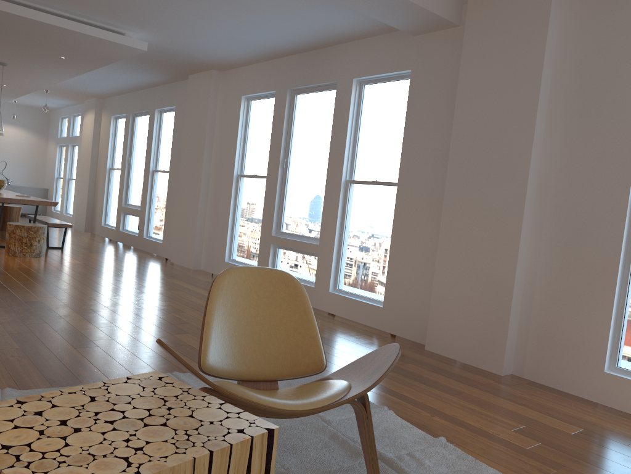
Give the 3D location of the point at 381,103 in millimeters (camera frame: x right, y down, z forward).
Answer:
(635, -1272, 5236)

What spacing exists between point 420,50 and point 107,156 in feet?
25.2

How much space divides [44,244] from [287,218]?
3.32 meters

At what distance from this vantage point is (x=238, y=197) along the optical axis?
23.1ft

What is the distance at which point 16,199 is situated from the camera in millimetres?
7244

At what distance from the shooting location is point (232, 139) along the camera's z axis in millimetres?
7081

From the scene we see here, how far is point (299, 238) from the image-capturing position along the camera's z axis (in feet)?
19.7

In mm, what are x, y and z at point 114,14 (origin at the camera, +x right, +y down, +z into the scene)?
(-1994, -2201, 5415)

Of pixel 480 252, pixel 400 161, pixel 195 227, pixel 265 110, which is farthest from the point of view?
pixel 195 227

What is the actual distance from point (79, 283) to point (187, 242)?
2.20 meters

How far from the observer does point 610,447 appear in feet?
9.07

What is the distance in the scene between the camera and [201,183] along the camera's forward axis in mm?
7420

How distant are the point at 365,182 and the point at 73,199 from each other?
9.31m

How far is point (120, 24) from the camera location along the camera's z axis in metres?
5.73

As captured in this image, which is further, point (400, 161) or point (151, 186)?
point (151, 186)

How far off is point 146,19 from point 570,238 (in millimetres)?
4412

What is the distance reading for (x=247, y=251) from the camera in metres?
6.83

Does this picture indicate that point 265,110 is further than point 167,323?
Yes

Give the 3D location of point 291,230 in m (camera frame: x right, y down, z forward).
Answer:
(-0.27, -0.07, 6.17)

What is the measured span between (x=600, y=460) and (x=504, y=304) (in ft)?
4.65

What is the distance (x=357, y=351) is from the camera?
13.4ft

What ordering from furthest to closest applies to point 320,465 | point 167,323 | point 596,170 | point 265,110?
1. point 265,110
2. point 167,323
3. point 596,170
4. point 320,465
